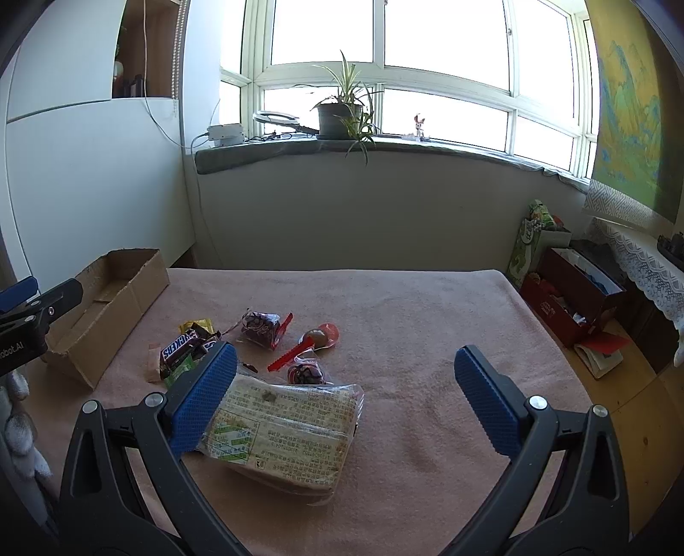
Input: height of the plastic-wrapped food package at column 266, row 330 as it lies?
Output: 1.3 inches
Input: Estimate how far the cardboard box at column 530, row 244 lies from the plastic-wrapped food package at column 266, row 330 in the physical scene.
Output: 35.1 inches
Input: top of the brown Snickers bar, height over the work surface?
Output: 0.7 inches
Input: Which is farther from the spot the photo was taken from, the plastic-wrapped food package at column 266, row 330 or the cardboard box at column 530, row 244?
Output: The cardboard box
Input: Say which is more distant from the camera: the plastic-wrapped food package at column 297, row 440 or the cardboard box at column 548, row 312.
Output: The cardboard box
